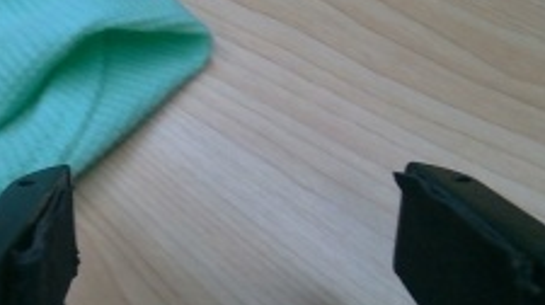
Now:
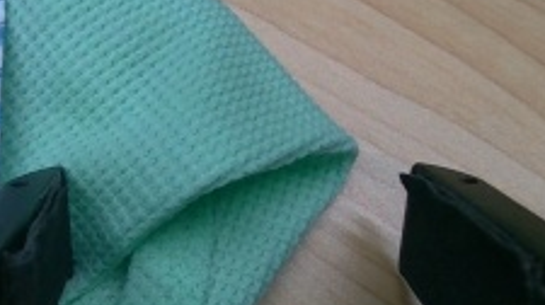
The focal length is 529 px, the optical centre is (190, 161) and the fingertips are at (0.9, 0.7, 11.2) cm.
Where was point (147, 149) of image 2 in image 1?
[55, 19]
